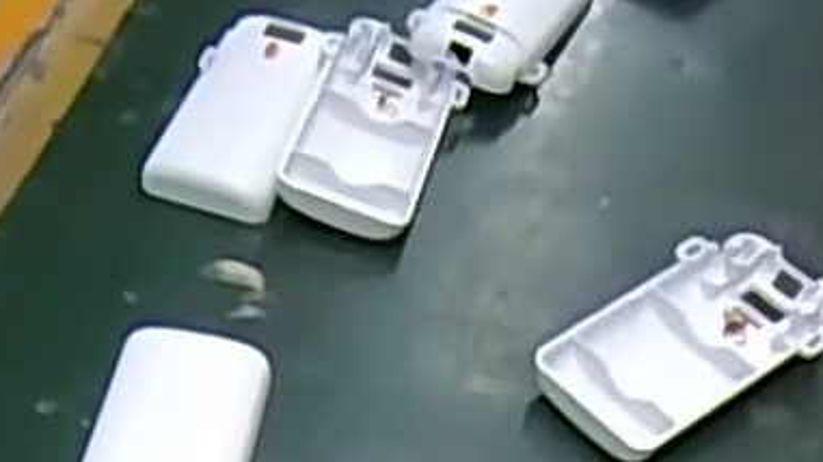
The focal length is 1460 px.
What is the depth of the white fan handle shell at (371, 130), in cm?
48.9
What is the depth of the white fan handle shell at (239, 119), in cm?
48.9
